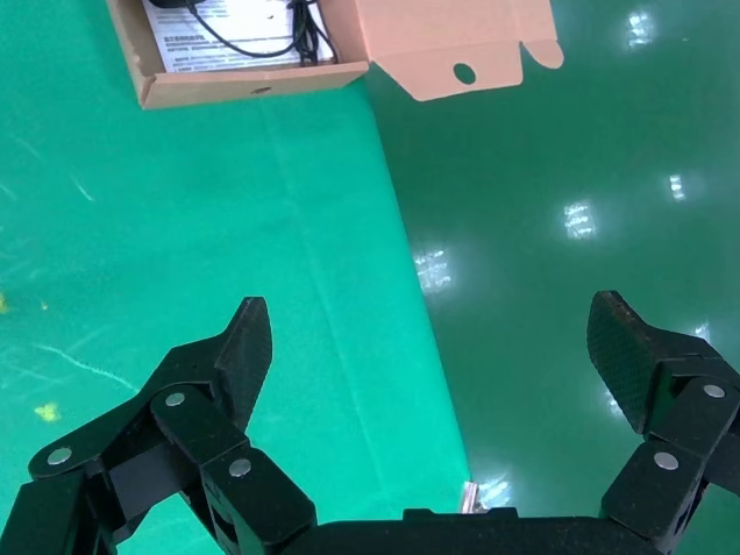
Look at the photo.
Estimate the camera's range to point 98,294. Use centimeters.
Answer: 36.5 cm
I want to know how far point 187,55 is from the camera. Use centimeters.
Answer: 40.2 cm
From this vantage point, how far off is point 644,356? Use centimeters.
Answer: 11.5 cm
